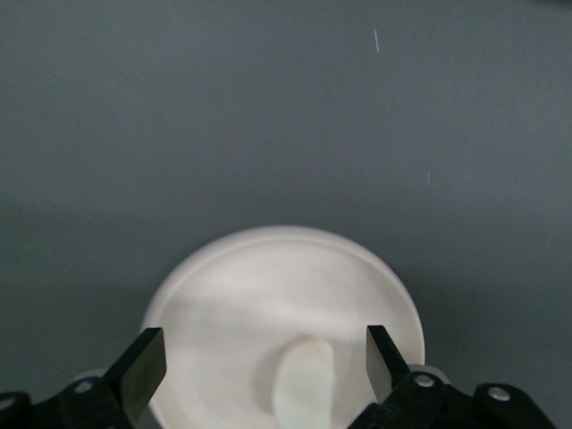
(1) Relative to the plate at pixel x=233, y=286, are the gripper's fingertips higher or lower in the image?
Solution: In the image, the gripper's fingertips appear lower than the plate at pixel x=233, y=286.
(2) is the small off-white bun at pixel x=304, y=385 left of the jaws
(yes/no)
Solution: No.
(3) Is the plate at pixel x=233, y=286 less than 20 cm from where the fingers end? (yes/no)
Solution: Yes.
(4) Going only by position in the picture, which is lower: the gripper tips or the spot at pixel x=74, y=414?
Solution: The spot at pixel x=74, y=414 is lower in the picture.
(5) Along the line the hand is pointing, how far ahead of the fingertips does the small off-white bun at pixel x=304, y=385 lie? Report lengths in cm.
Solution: Along where the gripper points, the separation between its tips and the small off-white bun at pixel x=304, y=385 is 10.1 cm.
